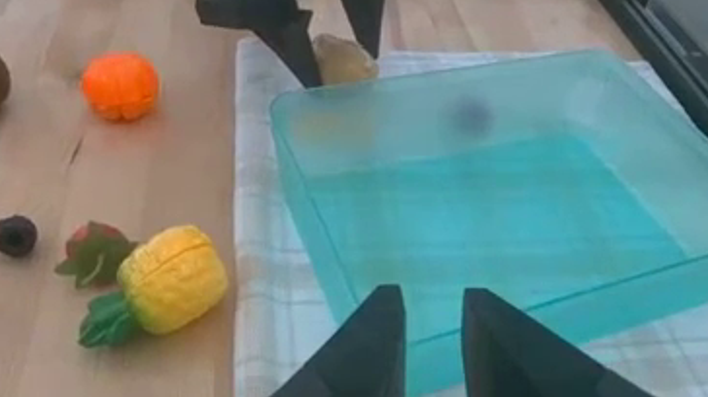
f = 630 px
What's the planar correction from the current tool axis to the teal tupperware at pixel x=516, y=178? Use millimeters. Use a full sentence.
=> Move the gripper 94 mm to the right and 75 mm down.
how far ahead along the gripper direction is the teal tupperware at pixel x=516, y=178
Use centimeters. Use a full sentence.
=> The approach-axis offset between the TCP and the teal tupperware at pixel x=516, y=178 is 33.7 cm.
